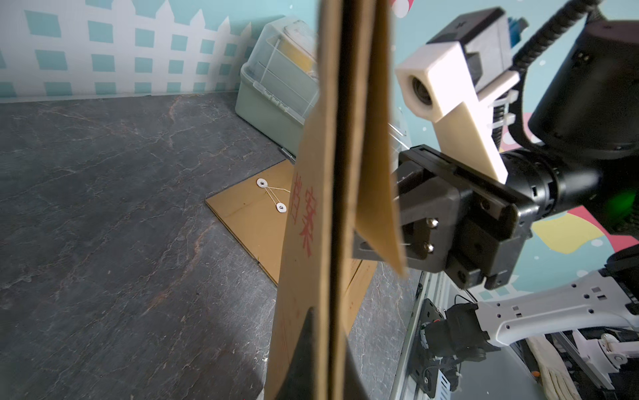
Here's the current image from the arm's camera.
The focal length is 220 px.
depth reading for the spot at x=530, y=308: 376 mm
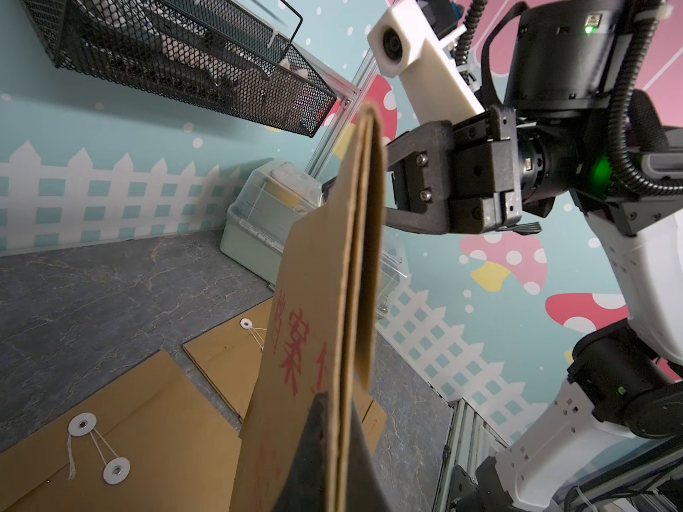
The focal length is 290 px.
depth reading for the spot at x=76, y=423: 322 mm
